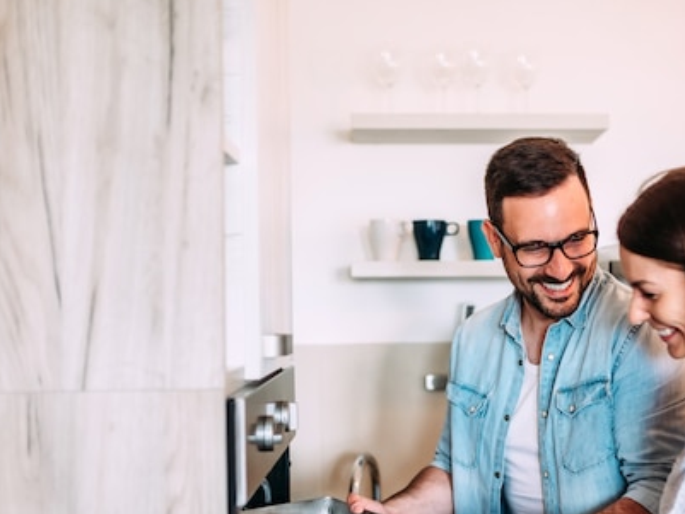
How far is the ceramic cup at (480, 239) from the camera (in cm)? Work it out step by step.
Opposite edges: (475, 219), (484, 260)
Real size ~ 11.7 cm
Apparent size = sqrt((484 - 475)**2 + (260 - 219)**2) = 42 px
Focal length ~ 910 px
Distance = focal length * real size / apparent size = 910 * 11.7 / 42 = 253.5 cm
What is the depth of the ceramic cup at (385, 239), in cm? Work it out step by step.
Opposite edges: (386, 218), (386, 261)
Real size ~ 11.7 cm
Apparent size = 261 - 218 = 43 px
Distance = focal length * real size / apparent size = 910 * 11.7 / 43 = 247.6 cm
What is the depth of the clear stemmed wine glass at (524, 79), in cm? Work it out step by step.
Opposite edges: (524, 53), (524, 112)
Real size ~ 16.5 cm
Apparent size = 112 - 53 = 59 px
Distance = focal length * real size / apparent size = 910 * 16.5 / 59 = 254.5 cm
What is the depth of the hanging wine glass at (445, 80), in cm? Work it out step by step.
Opposite edges: (445, 49), (441, 112)
Real size ~ 17.7 cm
Apparent size = sqrt((445 - 441)**2 + (112 - 49)**2) = 63 px
Distance = focal length * real size / apparent size = 910 * 17.7 / 63 = 255.7 cm
